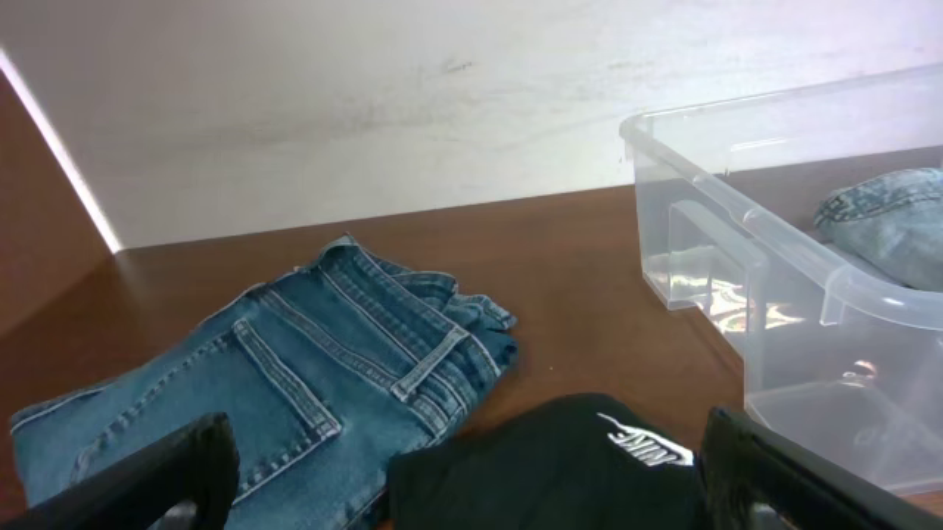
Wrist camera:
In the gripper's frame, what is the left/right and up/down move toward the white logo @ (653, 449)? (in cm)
Right by 8.4 centimeters and down by 10.2 centimeters
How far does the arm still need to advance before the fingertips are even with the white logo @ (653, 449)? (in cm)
9.1 centimeters
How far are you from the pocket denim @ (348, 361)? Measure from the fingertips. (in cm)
25.4 centimeters
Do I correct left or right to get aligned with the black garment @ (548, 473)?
Right
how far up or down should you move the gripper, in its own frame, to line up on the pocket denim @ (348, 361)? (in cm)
Down by 13.3 centimeters
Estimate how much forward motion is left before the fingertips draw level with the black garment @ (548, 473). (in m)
0.092 meters
